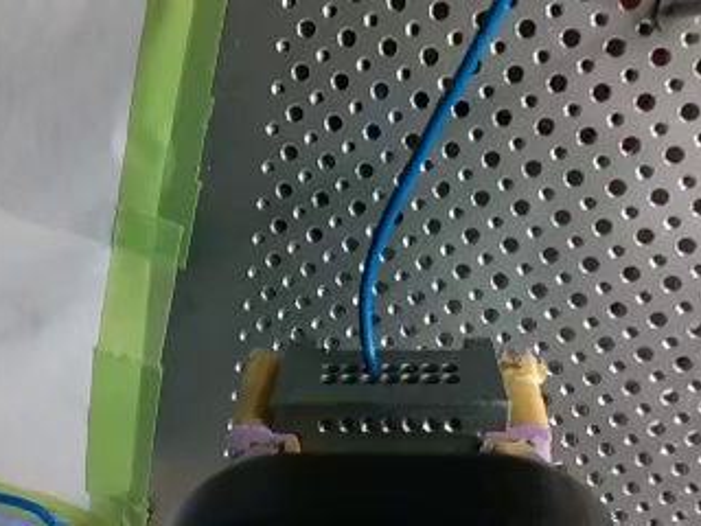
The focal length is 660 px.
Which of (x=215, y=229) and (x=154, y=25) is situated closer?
(x=154, y=25)

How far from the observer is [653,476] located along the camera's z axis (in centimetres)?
35.6

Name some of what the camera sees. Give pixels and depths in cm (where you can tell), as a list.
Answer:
- blue cable (408, 180)
- dark connector block (388, 393): 11.1 cm

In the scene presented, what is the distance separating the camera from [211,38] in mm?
330

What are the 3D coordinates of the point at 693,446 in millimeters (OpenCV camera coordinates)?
(183, 97, 342)

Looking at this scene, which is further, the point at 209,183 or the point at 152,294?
the point at 152,294

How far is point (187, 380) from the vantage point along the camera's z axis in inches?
15.62

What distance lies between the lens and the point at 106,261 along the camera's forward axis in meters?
0.384

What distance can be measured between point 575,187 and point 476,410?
232 mm

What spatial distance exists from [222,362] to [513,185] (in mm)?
194

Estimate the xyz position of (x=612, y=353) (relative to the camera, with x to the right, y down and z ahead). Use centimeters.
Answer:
(13.6, 4.7, 33.6)

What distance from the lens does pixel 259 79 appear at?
1.085ft

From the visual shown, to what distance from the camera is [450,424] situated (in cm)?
11.0

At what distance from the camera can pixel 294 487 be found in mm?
78

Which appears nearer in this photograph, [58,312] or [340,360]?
[340,360]

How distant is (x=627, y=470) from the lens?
35.4 centimetres

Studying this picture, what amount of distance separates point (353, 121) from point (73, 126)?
15.3 cm

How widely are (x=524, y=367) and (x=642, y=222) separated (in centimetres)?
21.8
